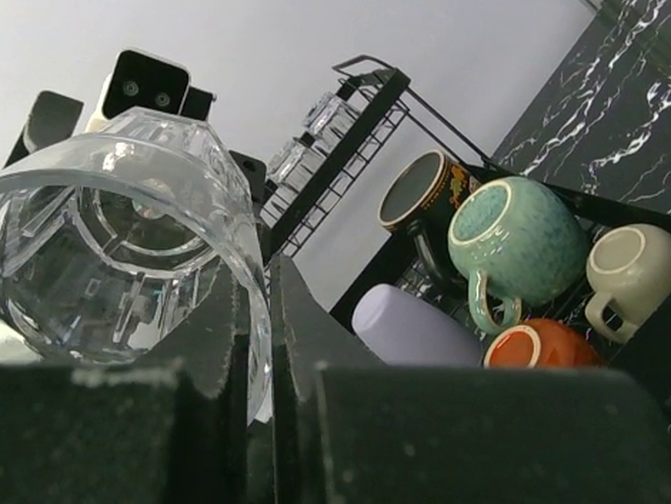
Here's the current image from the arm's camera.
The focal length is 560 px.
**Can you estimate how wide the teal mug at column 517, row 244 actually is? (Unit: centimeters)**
10.1 cm

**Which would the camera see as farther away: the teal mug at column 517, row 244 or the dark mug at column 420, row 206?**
The dark mug

